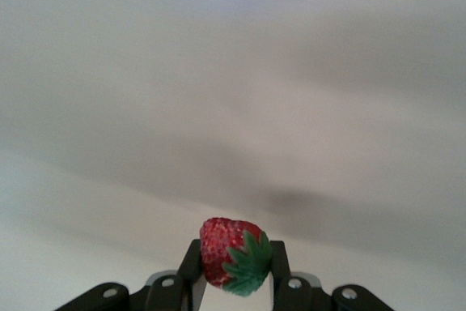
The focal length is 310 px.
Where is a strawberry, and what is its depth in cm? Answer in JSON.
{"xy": [236, 249], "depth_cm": 12.6}
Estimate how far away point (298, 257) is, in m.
0.209
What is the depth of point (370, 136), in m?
0.159
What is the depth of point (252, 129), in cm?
17.3
